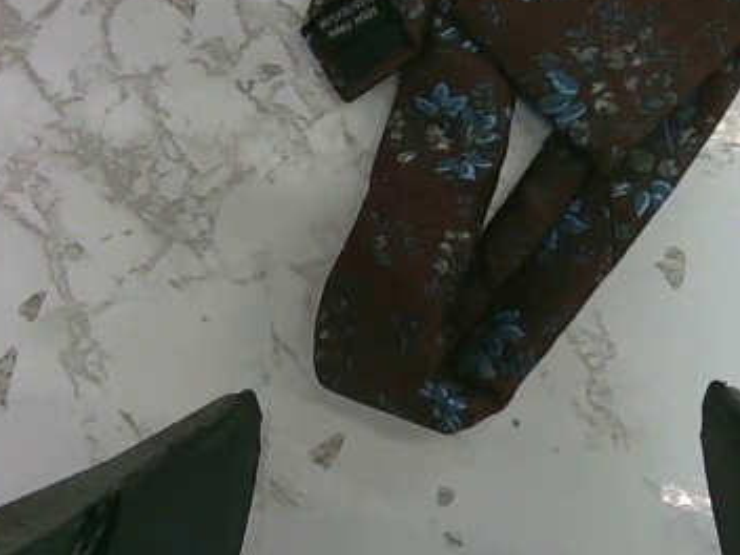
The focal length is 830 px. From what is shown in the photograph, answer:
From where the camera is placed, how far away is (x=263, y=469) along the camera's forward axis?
0.227m

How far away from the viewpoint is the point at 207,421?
13.0cm

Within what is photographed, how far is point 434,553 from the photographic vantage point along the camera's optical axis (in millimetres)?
218

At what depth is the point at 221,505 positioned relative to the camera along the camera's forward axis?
0.433 feet

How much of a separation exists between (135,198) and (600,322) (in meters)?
0.130

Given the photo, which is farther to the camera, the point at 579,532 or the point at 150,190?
the point at 150,190

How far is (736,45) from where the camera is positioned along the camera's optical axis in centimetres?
19.3

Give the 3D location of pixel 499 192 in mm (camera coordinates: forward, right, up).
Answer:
(218, 35, 23)

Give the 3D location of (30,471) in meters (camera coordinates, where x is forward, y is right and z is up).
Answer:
(0.238, -0.092, -0.053)

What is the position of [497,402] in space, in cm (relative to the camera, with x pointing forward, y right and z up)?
(20.0, 3.1, -3.1)

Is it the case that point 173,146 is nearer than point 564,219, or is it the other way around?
point 564,219

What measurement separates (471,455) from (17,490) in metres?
0.125

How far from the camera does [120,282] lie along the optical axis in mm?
236

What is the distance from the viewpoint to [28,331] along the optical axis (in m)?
0.239

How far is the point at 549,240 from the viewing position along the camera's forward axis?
20.8cm

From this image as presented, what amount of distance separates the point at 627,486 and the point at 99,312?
0.150m

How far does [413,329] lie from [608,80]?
0.079 meters

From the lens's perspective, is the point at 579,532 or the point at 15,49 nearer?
the point at 579,532

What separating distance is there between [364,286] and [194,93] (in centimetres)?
8.1

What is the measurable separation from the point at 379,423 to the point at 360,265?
0.050 meters

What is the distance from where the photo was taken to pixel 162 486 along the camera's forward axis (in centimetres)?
10.9
